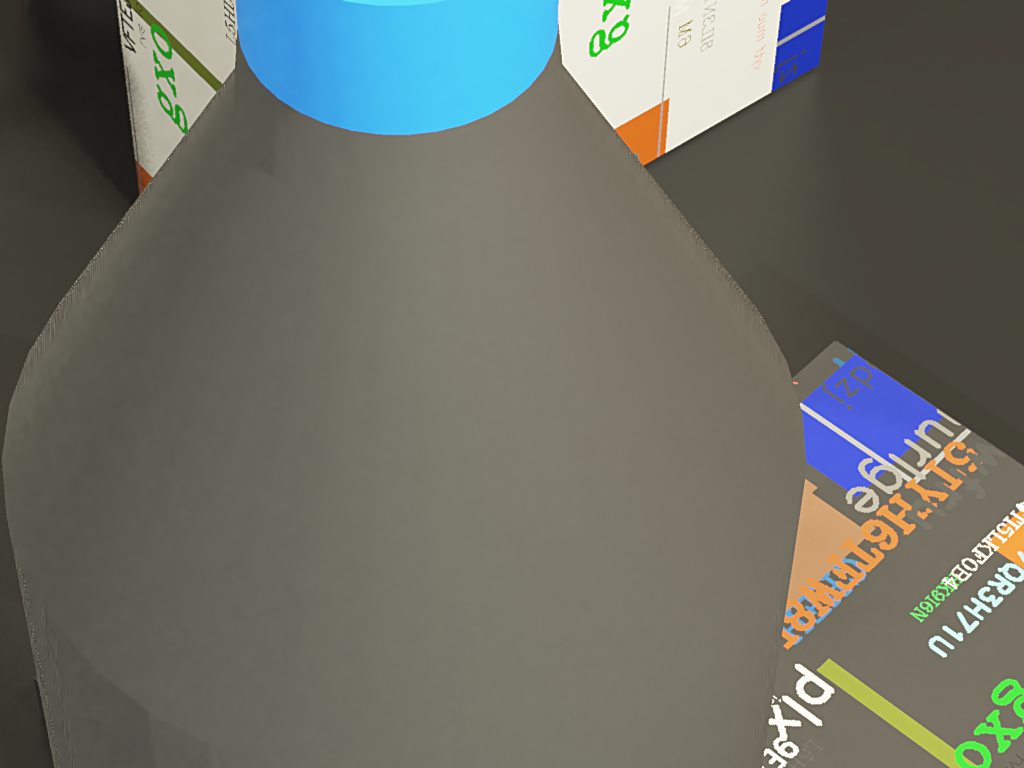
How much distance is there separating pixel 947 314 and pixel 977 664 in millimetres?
115

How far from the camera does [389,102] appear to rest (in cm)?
26.8

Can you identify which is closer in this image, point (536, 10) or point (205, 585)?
point (536, 10)

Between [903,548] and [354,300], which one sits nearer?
[354,300]

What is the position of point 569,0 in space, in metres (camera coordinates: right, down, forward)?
(0.012, -0.079, 0.616)

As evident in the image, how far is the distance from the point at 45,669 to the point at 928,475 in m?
0.288

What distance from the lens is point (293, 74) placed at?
0.269 meters

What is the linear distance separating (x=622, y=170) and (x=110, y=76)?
0.410 m

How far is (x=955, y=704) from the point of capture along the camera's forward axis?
1.805 ft

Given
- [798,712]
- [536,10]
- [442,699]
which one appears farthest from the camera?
[798,712]

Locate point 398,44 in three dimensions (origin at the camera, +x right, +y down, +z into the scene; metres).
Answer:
(-0.010, -0.030, 0.262)

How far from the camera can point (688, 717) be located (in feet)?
1.030

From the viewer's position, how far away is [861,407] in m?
0.595

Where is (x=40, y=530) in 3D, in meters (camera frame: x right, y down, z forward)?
(-0.049, 0.015, 0.314)

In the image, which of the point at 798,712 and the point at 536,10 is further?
the point at 798,712

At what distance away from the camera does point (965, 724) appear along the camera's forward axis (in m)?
0.548

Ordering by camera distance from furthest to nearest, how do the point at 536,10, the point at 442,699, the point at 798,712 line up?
the point at 798,712 → the point at 442,699 → the point at 536,10

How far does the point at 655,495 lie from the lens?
0.300 metres

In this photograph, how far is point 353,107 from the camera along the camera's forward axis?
269 mm

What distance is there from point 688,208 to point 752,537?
0.360 m

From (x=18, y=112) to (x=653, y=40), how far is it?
0.149 meters

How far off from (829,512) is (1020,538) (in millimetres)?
37

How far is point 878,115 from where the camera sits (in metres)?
0.688
